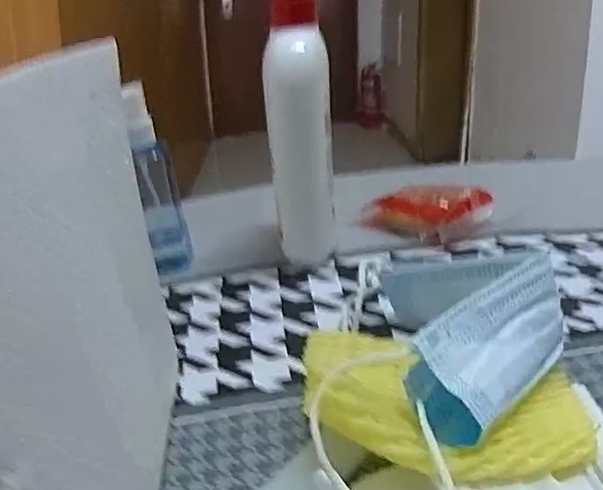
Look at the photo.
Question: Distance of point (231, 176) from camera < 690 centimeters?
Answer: Yes

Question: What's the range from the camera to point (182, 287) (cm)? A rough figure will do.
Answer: Approximately 35 centimeters

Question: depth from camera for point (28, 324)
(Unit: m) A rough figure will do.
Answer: Approximately 0.12 meters

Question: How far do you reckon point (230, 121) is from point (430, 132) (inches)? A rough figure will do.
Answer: Approximately 62 inches

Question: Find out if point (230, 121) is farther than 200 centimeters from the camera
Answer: Yes

